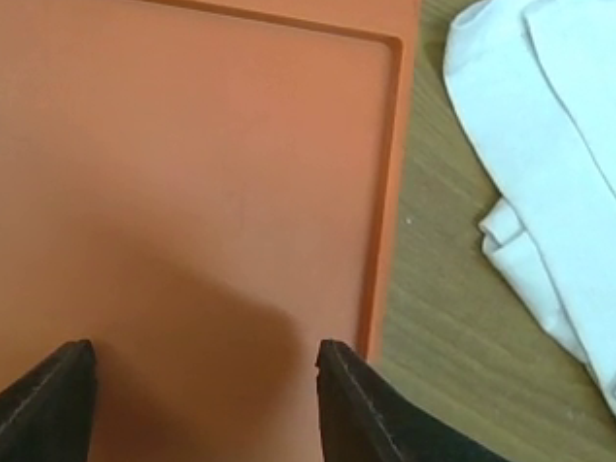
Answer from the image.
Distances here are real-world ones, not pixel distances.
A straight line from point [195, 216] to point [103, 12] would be 43 millimetres long.
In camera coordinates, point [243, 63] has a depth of 154 millimetres.
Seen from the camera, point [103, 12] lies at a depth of 145 millimetres.
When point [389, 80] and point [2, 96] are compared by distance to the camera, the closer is point [2, 96].
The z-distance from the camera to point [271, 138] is 156 millimetres.
